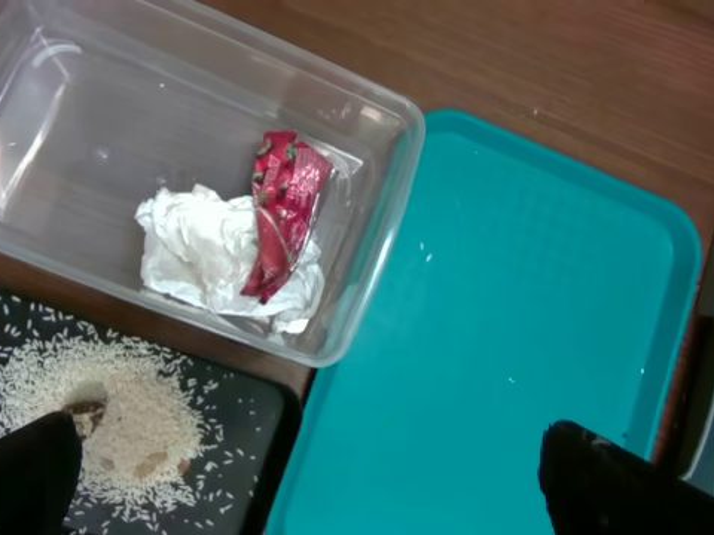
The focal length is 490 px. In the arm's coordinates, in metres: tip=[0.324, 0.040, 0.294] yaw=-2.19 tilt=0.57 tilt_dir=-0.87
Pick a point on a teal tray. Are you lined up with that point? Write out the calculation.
Teal tray: at (527, 318)
Where the gripper would land: (250, 344)
Offset right in the picture ≈ 0.240 m
Offset up in the picture ≈ 0.023 m
Picture right, in the arm's axes = (cos(yaw), sin(yaw)) = (cos(-2.19), sin(-2.19)) = (-0.580, -0.814)
Picture up, in the arm's axes = (-sin(yaw), cos(yaw)) = (0.814, -0.580)
Move = offset right * picture right + offset up * picture up = 0.240 * (-0.580, -0.814) + 0.023 * (0.814, -0.580) = (-0.120, -0.209) m
Goal = tip + move = (0.324, 0.040) + (-0.120, -0.209) = (0.204, -0.169) m
Length of the move = sqrt((-0.120)^2 + (-0.209)^2) = 0.241 m
Lined up (within 0.02 m)? 0.241 >= 0.02, so no
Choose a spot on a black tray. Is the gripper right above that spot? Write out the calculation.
Black tray: at (256, 403)
Where the gripper would land: (250, 344)
Offset right in the picture ≈ 0.006 m
Offset up in the picture ≈ -0.048 m
Picture right, in the arm's axes = (cos(yaw), sin(yaw)) = (cos(-2.19), sin(-2.19)) = (-0.580, -0.814)
Picture up, in the arm's axes = (-sin(yaw), cos(yaw)) = (0.814, -0.580)
Move = offset right * picture right + offset up * picture up = 0.006 * (-0.580, -0.814) + (-0.048) * (0.814, -0.580) = (-0.043, 0.023) m
Goal = tip + move = (0.324, 0.040) + (-0.043, 0.023) = (0.281, 0.063) m
Length of the move = sqrt((-0.043)^2 + 0.023^2) = 0.049 m
Lined up (within 0.02 m)? 0.049 >= 0.02, so no
